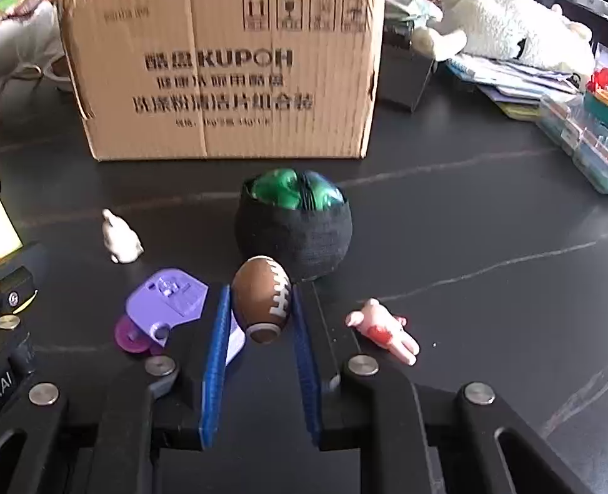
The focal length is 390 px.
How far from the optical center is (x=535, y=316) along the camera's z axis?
0.677ft

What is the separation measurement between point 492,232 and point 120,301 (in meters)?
0.251

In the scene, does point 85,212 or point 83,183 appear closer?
point 85,212

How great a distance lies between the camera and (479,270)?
9.13 inches

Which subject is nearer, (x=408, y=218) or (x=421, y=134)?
(x=408, y=218)

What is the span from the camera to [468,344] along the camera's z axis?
19.6 centimetres

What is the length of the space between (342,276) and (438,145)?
0.185 metres

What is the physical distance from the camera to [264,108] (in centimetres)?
26.7

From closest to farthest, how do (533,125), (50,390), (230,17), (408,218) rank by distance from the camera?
(50,390) < (230,17) < (408,218) < (533,125)

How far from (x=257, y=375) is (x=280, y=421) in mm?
27

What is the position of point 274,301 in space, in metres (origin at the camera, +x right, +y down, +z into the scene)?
(-0.009, 0.017, 0.114)

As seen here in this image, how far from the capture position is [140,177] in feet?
0.924

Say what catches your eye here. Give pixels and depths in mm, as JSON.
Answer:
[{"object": "black pouch", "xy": [294, 232], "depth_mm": 180}, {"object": "open cardboard box", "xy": [227, 57], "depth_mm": 234}, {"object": "plush toy", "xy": [515, 26], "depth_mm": 393}, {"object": "purple toy", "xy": [165, 301], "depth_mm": 175}, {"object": "small brown football", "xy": [265, 295], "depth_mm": 114}, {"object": "white figurine", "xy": [122, 238], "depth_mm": 211}]

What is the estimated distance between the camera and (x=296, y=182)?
0.190 metres

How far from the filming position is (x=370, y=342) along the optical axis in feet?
0.637

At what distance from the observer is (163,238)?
9.43 inches

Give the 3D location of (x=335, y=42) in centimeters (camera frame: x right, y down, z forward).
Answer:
(2.4, -13.6, 23.2)
